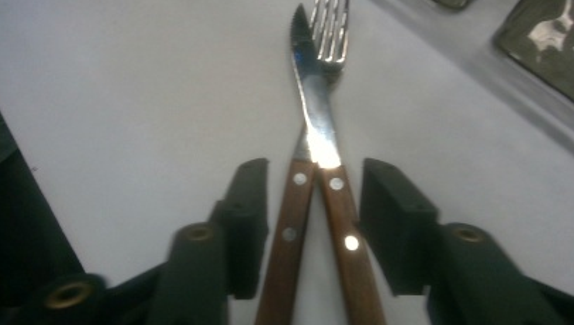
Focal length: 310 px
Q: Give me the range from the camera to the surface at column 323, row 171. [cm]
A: 15.2 centimeters.
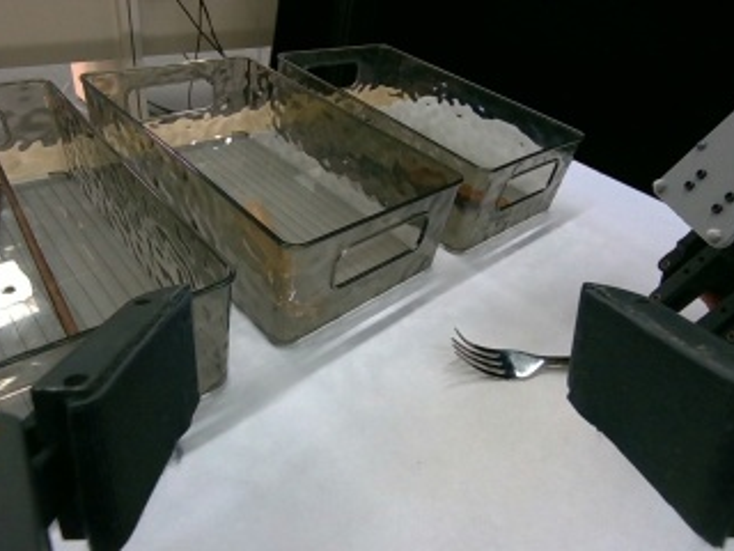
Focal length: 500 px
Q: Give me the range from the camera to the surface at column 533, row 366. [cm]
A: 32.2 centimeters.
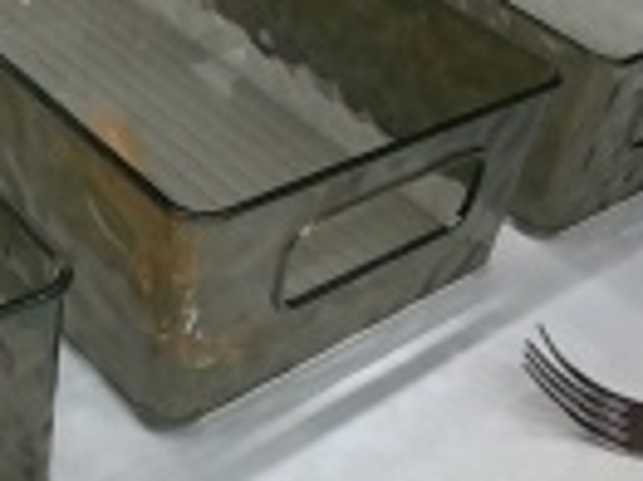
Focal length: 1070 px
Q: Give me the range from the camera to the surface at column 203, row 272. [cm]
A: 25.8 centimeters.
